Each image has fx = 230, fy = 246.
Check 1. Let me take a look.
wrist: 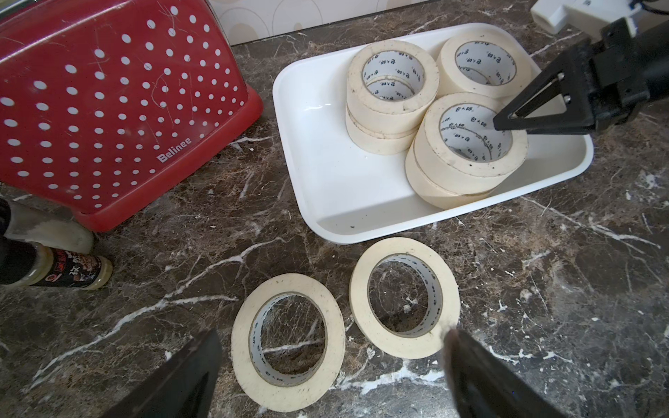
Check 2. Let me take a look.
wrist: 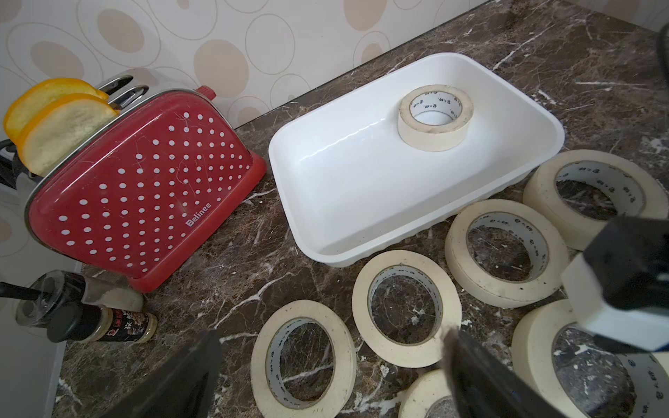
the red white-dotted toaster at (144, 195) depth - 0.296 metres
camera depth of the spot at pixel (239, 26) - 0.450 metres
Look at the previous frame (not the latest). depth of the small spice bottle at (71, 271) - 0.247 metres
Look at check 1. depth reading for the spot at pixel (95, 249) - 0.304 metres
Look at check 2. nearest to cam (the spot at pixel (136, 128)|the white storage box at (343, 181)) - the spot at pixel (136, 128)
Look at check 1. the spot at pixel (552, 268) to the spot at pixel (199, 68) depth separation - 0.040 metres
